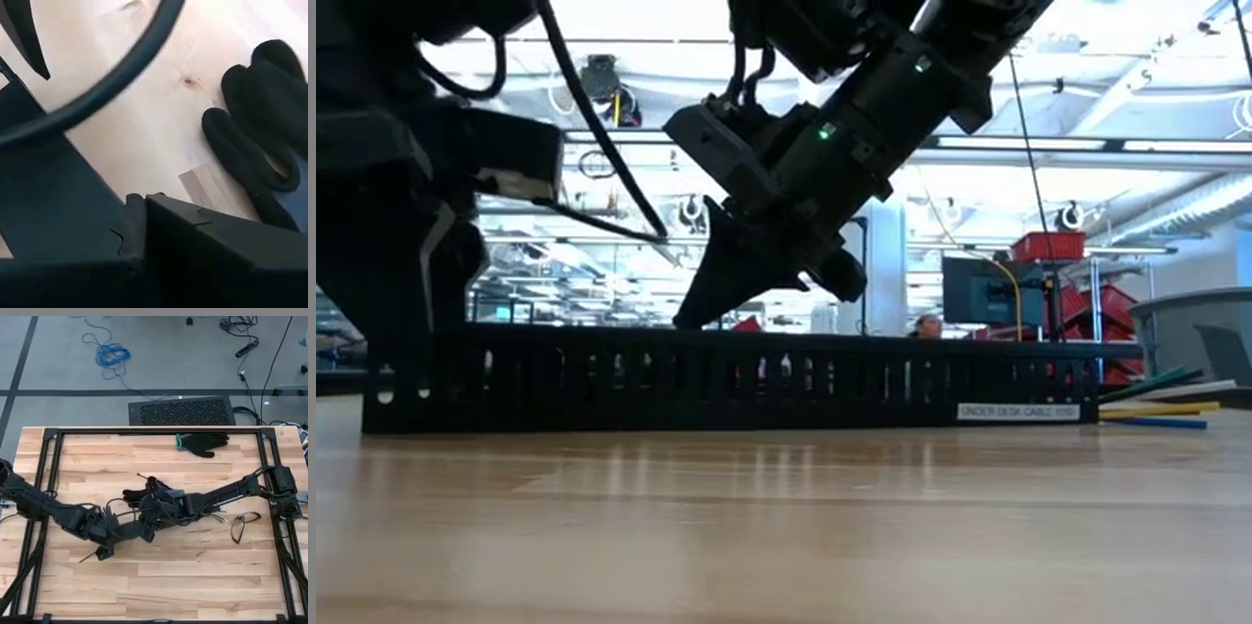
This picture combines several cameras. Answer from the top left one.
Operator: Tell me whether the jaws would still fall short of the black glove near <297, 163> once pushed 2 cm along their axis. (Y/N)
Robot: Y
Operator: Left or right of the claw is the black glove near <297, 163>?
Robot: It's right for the black glove near <297, 163>.
